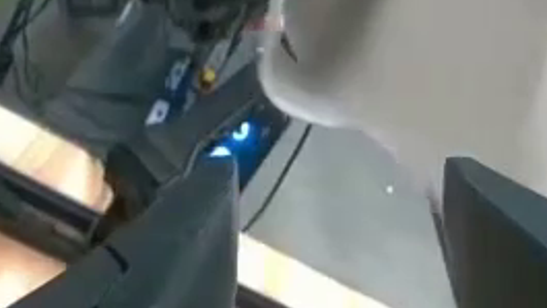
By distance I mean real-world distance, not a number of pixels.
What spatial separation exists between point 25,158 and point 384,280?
6.825 feet

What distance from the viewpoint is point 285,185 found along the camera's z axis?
2.839m

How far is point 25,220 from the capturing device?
0.702 m

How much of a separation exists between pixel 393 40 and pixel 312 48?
35 millimetres

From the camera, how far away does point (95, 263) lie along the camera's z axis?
0.070 metres

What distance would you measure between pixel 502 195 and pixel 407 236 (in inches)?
119.17

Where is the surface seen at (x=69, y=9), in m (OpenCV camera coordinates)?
(-0.104, -0.074, 0.340)

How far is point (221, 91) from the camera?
690mm

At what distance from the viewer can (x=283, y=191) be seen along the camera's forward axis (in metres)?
2.794

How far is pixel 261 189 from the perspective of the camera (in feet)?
8.908

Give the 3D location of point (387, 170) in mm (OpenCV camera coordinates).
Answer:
(588, 79, 3502)

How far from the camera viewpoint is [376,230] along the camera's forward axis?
2.929m

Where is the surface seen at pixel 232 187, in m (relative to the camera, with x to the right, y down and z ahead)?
(-0.005, 0.004, 0.093)

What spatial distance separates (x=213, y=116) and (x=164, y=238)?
1.996ft

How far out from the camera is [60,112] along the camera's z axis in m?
1.999

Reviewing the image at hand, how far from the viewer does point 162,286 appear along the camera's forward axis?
0.066m
